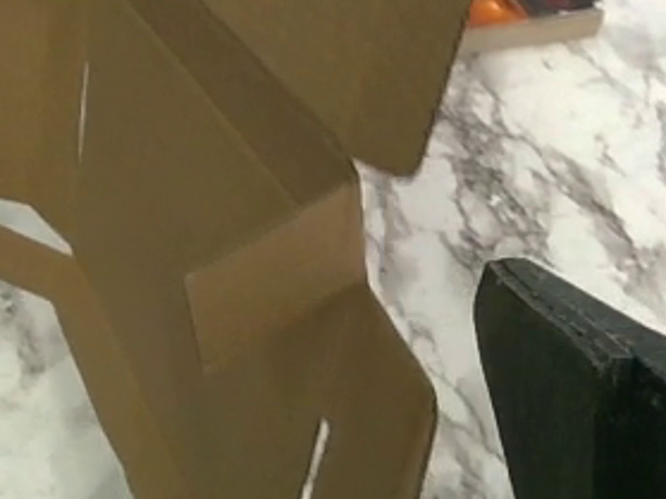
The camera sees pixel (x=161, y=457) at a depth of 0.331 m.
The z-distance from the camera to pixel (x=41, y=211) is 0.410 m.
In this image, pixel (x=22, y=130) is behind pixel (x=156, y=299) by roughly 0.072 m.
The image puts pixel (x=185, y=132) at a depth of 0.274 m.
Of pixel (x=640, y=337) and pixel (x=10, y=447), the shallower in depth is pixel (x=640, y=337).
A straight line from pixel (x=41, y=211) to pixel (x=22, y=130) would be 0.039 m long.
